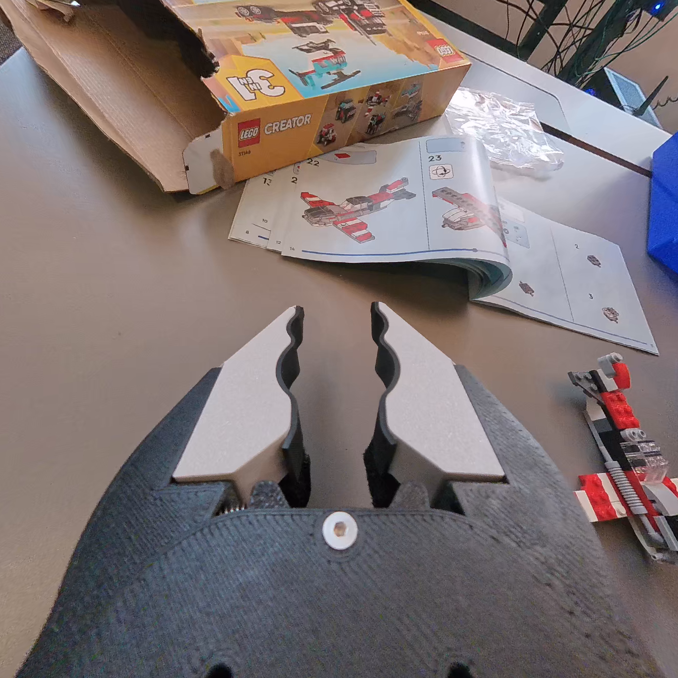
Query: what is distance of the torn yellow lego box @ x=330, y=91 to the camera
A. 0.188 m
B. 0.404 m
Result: A.
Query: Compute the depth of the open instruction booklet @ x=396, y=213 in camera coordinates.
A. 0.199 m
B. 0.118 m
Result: A.
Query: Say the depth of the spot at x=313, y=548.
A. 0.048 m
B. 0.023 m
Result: A.
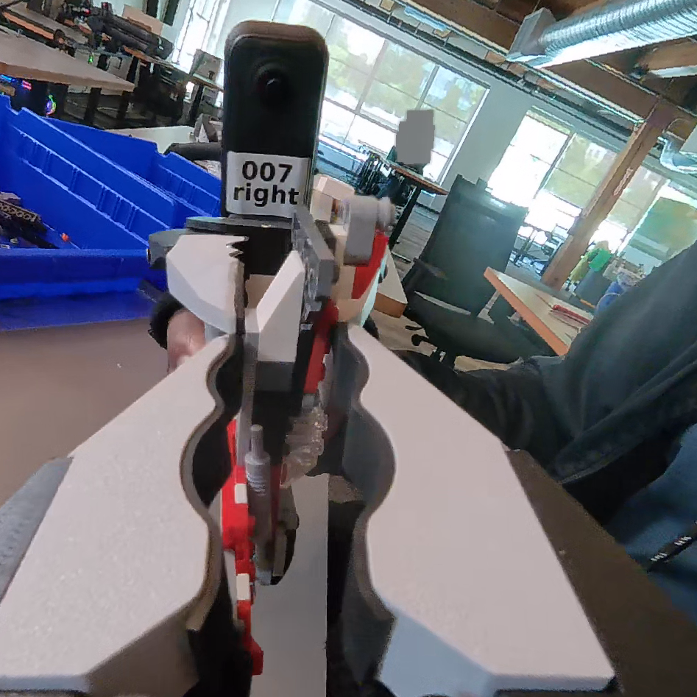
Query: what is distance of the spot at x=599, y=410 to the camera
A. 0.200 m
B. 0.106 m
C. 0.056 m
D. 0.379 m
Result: D.
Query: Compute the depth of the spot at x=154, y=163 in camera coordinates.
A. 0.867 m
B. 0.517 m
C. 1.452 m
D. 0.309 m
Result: A.
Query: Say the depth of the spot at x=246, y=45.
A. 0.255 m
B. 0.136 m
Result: A.
